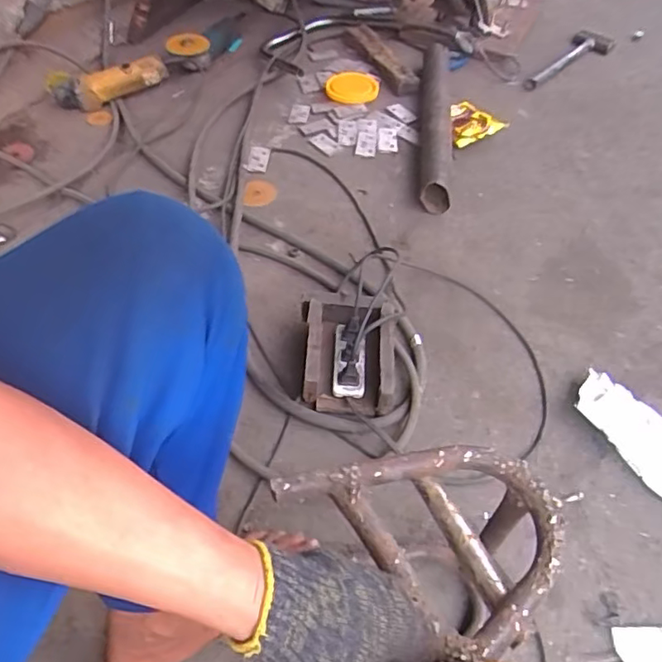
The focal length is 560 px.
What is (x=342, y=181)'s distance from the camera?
41.13 inches

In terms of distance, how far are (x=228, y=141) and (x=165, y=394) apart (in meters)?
0.89

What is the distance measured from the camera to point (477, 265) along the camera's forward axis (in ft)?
3.06

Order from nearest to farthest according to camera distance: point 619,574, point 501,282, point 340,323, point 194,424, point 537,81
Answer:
point 194,424 → point 619,574 → point 340,323 → point 501,282 → point 537,81

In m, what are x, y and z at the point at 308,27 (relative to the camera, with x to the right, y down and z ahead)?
(-0.053, -0.708, 1.317)

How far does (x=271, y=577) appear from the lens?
1.031 feet

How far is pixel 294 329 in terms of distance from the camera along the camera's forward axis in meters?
0.84

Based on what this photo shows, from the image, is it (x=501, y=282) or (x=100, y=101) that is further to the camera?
(x=100, y=101)

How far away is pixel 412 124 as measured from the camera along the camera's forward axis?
113.3cm

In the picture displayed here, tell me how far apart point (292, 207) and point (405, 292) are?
27.1cm

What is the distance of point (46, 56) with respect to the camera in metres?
1.32

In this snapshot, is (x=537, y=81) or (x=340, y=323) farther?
(x=537, y=81)

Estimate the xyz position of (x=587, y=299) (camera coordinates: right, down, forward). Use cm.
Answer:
(39.5, -4.8, 87.0)

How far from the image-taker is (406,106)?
117.8cm

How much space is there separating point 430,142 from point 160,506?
884 mm

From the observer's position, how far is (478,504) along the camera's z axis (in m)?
0.70

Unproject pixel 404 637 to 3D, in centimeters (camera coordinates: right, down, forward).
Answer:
(4.2, 17.8, 32.7)

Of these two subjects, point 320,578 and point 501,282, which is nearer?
point 320,578

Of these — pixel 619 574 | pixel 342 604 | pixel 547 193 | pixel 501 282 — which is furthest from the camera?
pixel 547 193

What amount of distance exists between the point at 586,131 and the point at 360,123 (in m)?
0.43

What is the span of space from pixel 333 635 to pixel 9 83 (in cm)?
144.0

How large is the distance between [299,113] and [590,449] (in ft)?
2.77

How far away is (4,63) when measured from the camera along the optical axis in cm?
127.2
